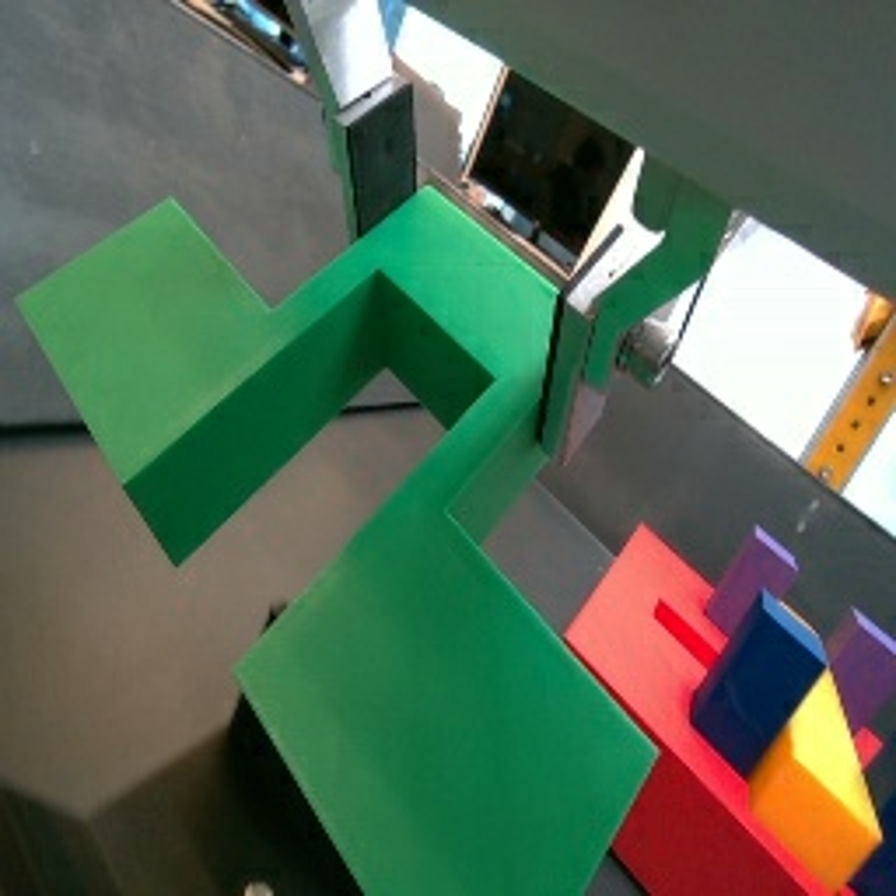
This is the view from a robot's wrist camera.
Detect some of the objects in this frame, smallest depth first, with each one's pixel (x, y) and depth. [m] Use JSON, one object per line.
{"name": "yellow block", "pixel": [810, 792], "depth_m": 0.230}
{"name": "red block", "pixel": [691, 827], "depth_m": 0.238}
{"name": "blue block", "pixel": [775, 659], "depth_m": 0.249}
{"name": "purple block", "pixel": [862, 656], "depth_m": 0.342}
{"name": "purple block", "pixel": [761, 565], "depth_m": 0.367}
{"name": "red block", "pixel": [866, 740], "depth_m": 0.380}

